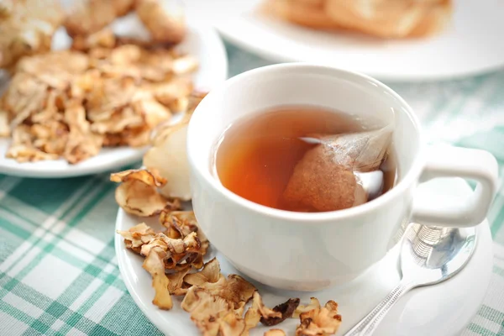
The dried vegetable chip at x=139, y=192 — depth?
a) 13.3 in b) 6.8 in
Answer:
a) 13.3 in
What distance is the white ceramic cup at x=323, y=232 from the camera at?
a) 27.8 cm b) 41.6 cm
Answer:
a) 27.8 cm
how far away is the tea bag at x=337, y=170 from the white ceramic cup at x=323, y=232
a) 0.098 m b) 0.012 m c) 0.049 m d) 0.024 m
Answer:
c) 0.049 m
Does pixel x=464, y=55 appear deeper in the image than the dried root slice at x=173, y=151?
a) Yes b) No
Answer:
a) Yes
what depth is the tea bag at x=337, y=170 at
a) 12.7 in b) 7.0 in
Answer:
a) 12.7 in
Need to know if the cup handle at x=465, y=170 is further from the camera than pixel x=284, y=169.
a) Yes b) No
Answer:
b) No
